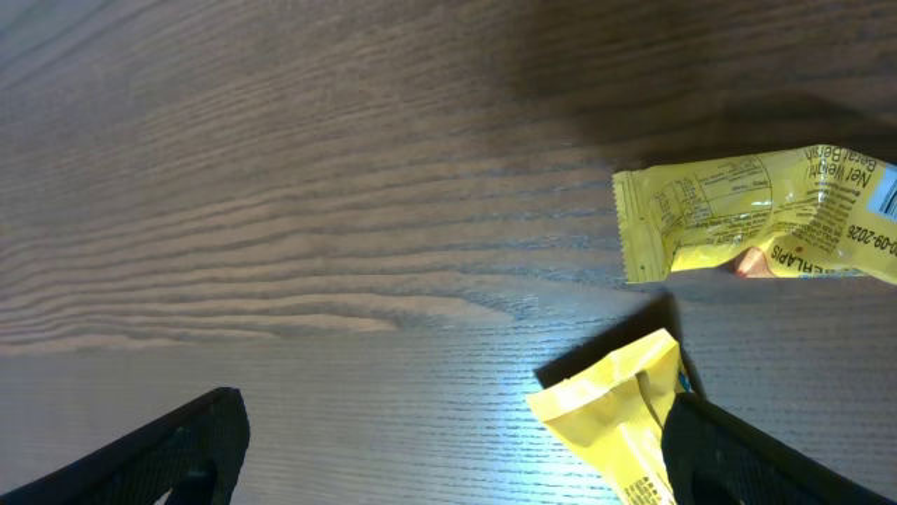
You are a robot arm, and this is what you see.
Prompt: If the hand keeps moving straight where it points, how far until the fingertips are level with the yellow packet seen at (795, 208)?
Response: 64 millimetres.

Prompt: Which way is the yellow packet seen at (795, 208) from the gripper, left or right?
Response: Right.

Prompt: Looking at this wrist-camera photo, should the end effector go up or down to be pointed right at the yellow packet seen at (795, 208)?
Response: Up.

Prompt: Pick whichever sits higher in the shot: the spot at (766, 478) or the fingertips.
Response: The fingertips.

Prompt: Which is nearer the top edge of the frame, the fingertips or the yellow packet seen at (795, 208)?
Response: The yellow packet seen at (795, 208).

